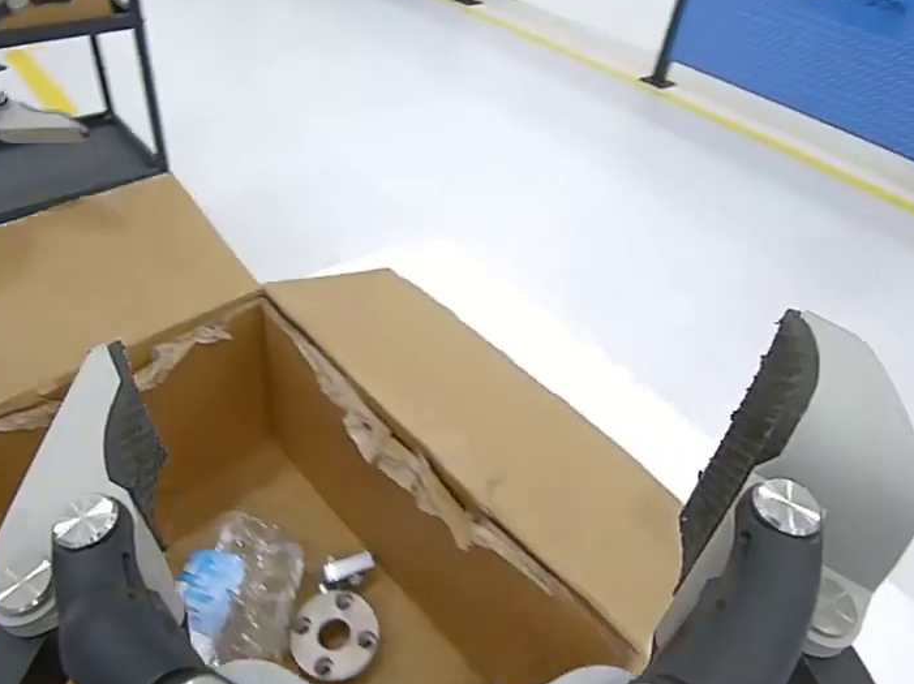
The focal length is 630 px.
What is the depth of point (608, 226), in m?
1.958
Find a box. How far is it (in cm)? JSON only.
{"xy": [350, 413], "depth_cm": 37.0}
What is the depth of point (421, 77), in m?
2.651
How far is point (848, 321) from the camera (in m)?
1.720
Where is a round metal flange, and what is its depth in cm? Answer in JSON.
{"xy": [338, 619], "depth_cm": 40.1}
